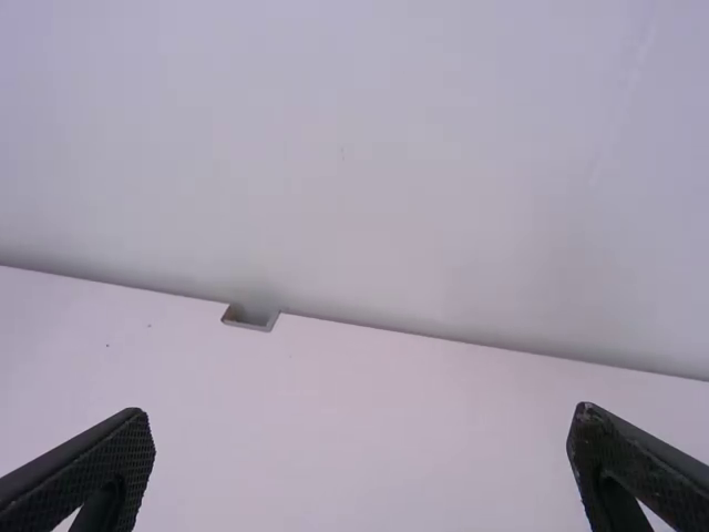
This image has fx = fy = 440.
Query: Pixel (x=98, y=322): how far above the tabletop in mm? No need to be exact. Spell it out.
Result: zero millimetres
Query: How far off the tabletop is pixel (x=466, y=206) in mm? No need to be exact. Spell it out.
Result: one hundred fifty-nine millimetres
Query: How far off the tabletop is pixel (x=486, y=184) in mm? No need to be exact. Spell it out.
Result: one hundred eighty-three millimetres
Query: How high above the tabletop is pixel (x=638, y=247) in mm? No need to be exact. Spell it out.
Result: one hundred thirty-seven millimetres
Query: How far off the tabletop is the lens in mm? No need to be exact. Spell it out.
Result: three hundred eighty-one millimetres
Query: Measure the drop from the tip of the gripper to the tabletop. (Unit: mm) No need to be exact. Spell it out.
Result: two hundred ninety-two millimetres
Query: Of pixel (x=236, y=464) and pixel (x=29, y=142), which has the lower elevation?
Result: pixel (x=236, y=464)
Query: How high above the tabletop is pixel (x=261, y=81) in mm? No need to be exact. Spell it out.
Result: two hundred fifty-eight millimetres
